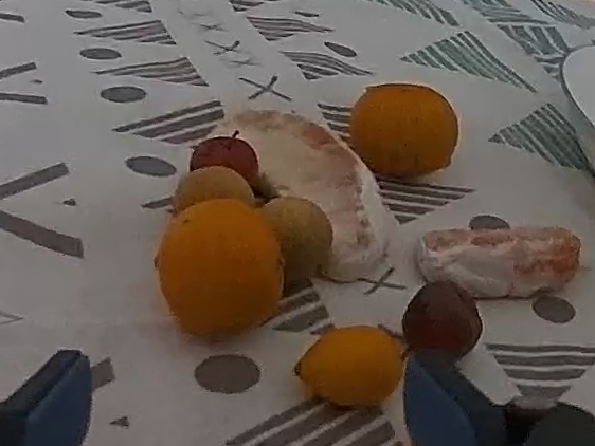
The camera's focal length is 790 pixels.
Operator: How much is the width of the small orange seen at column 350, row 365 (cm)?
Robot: About 2.5 centimeters, judging by the image.
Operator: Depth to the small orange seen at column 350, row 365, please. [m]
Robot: Maybe 0.204 meters.
